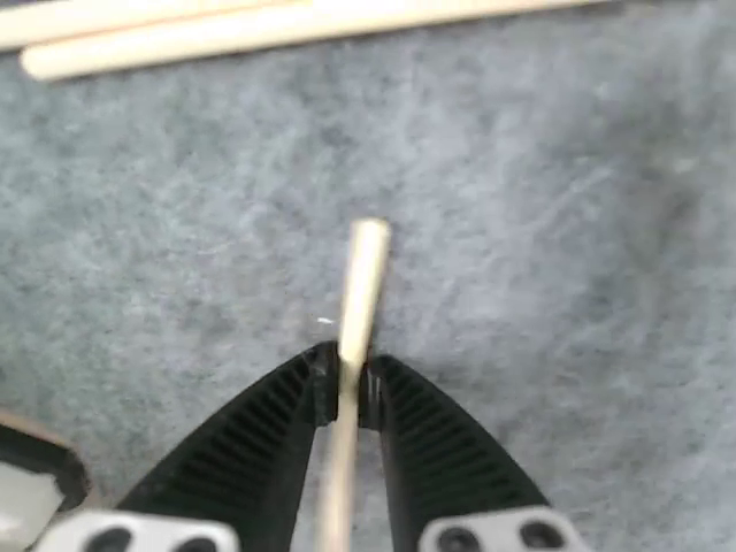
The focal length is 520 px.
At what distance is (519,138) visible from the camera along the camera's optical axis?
98mm

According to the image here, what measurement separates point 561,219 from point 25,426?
0.139 metres

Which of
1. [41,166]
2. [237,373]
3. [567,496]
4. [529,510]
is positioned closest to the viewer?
[529,510]

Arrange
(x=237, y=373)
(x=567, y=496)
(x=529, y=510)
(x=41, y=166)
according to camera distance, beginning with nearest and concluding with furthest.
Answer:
1. (x=529, y=510)
2. (x=41, y=166)
3. (x=237, y=373)
4. (x=567, y=496)

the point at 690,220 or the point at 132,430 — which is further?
the point at 132,430

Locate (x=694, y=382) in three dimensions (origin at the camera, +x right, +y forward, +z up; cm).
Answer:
(8.1, 12.8, -2.7)

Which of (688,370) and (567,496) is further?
(567,496)

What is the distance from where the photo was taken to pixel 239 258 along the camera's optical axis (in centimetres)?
11.0

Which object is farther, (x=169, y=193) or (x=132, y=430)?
(x=132, y=430)

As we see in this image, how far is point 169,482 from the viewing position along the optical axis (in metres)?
0.083

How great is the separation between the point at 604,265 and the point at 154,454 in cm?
12.1

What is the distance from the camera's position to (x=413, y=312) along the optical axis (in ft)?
0.382

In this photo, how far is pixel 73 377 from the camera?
127 mm

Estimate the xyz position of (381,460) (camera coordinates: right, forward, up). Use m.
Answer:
(0.005, 0.137, -0.050)

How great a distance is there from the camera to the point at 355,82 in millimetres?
94

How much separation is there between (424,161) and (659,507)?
0.412 ft

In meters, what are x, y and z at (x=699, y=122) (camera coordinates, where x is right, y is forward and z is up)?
(0.062, 0.097, 0.028)

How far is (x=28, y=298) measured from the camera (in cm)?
11.7

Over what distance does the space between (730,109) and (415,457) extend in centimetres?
8.6

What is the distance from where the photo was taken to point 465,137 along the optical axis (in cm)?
9.8

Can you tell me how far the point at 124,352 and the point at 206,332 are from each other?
0.021 metres

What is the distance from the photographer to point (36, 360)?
0.125 metres

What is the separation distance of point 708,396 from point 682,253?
4.4cm
